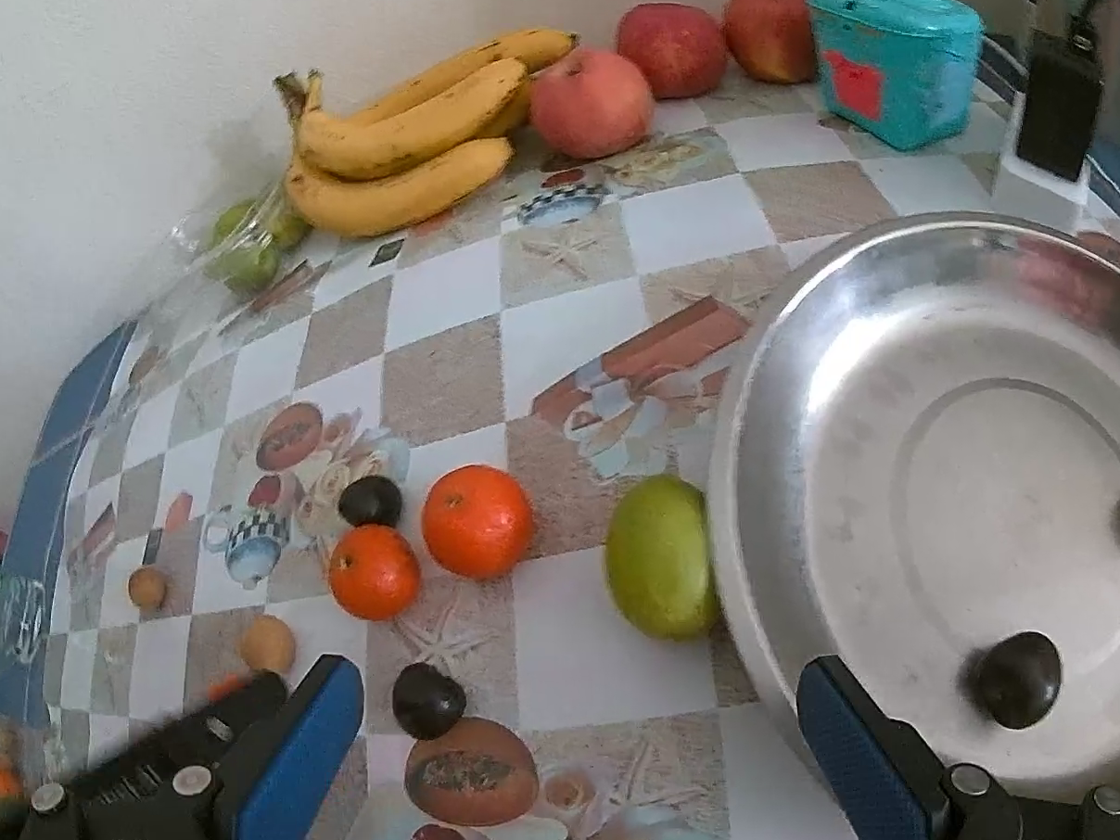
Prompt: If the dark plum-like fruit at (426, 698) were pushed toward the right edge of the photo, would it get horizontally farther from the green fruit at (658, 560)?
Response: No.

Prompt: Ranked by vertical place in the image, with rank 1 nearest the top edge, which of the green fruit at (658, 560) or the dark plum-like fruit at (426, 698) has the higher-numbered rank?
Response: The dark plum-like fruit.

